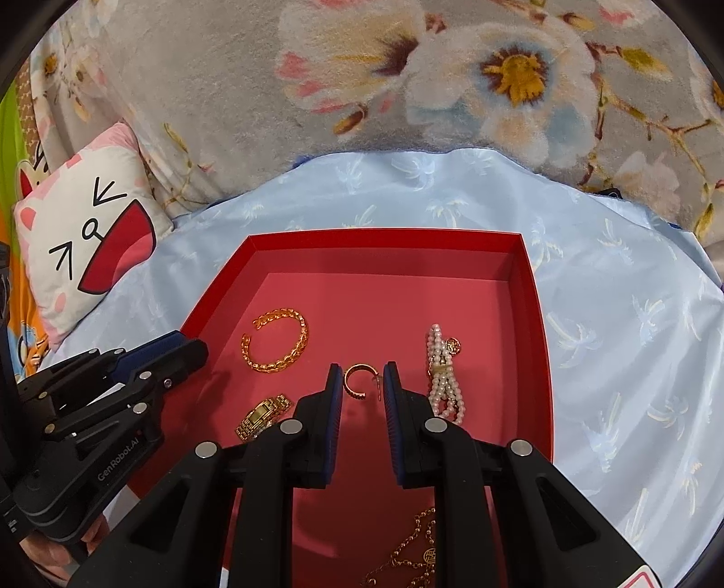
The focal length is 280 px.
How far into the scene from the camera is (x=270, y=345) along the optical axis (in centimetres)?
21.7

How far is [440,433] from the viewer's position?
0.071m

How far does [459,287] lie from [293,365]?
0.144m

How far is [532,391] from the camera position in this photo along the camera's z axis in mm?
127

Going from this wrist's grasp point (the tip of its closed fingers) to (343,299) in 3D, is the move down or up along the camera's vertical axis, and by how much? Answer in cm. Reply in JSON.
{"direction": "up", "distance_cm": 4.1}

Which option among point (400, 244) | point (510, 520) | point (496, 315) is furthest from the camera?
point (400, 244)

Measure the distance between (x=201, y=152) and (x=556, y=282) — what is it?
49.6cm

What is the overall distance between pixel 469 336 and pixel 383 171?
21.5 centimetres

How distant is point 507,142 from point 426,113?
9.6 centimetres

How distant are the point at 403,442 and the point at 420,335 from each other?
130 millimetres

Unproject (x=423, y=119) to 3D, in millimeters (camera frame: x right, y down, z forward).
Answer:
(67, -207, 259)

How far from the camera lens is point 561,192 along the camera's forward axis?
223 mm

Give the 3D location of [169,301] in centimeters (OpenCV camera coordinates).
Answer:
(-23.9, -0.4, 28.4)

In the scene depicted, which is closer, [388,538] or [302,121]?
[388,538]

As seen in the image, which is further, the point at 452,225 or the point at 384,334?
the point at 452,225

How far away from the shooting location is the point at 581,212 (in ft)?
0.687

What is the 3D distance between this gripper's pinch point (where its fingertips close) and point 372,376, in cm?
5.3

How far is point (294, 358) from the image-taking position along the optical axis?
20.3cm

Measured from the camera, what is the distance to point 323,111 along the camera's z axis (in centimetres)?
27.5

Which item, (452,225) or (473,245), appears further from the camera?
(452,225)

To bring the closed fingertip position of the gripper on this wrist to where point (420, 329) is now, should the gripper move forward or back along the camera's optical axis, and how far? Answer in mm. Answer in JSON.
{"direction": "forward", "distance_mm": 72}

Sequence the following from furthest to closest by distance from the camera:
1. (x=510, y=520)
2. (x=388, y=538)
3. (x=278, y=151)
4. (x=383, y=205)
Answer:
(x=278, y=151), (x=383, y=205), (x=388, y=538), (x=510, y=520)

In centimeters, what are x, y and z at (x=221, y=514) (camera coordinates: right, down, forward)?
(-3.6, 5.4, 4.9)

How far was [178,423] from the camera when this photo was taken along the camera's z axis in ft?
0.559

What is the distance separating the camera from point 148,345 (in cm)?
13.1

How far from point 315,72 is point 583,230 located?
1.059ft

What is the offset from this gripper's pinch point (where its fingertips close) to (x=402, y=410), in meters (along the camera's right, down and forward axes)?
(0.011, -0.002, -0.043)
